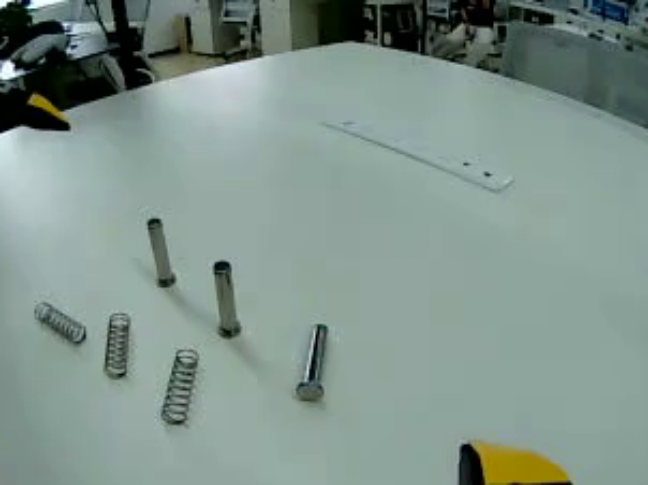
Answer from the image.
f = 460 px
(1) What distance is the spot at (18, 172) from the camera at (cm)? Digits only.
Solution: 52.9
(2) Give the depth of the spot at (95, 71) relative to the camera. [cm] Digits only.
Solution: 223.0
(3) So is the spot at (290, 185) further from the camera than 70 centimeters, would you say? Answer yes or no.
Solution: no
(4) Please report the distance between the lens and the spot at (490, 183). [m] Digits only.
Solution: 0.516
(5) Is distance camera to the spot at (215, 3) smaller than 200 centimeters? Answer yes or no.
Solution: no
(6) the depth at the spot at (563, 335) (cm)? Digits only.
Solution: 31.6
